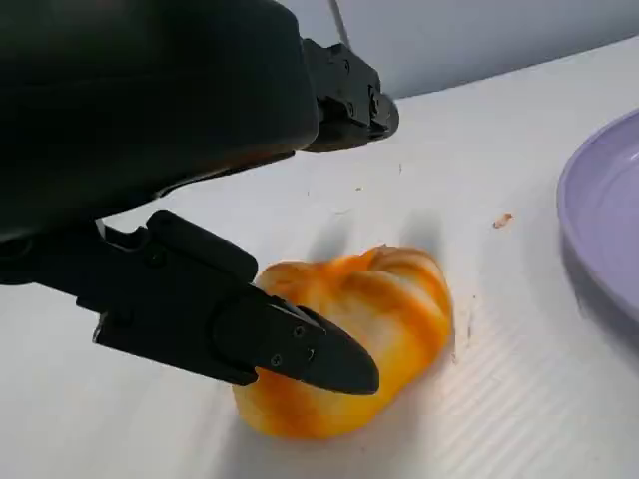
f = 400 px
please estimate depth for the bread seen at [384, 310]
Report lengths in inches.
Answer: 6.0 inches
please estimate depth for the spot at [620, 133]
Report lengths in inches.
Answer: 8.1 inches
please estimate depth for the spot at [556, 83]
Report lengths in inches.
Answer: 13.1 inches
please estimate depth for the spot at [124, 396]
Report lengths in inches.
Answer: 8.9 inches
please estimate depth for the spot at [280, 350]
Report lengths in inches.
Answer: 3.9 inches
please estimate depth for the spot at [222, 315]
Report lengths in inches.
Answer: 3.5 inches
